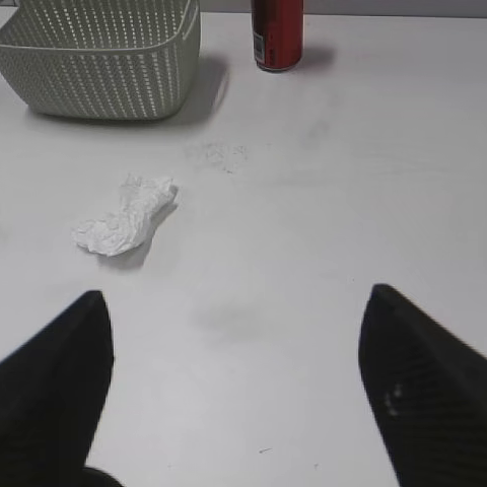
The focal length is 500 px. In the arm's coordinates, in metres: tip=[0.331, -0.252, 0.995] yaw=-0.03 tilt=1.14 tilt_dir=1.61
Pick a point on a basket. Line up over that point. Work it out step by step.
Basket: at (99, 69)
Going straight down, the gripper lands: below the picture
Offset right in the picture ≈ -0.139 m
Offset up in the picture ≈ 0.348 m
Picture right, in the arm's axes = (cos(yaw), sin(yaw)) = (cos(-0.03), sin(-0.03)) = (1.000, -0.030)
Picture up, in the arm's axes = (-sin(yaw), cos(yaw)) = (0.030, 1.000)
Move = offset right × picture right + offset up × picture up = -0.139 × (1.000, -0.030) + 0.348 × (0.030, 1.000) = (-0.129, 0.352) m
Goal = tip + move = (0.331, -0.252) + (-0.129, 0.352) = (0.202, 0.100) m
Length of the move = √((-0.129)² + 0.352²) = 0.375 m
Lined up already (within 0.02 m)? 0.375 ≥ 0.02, so no
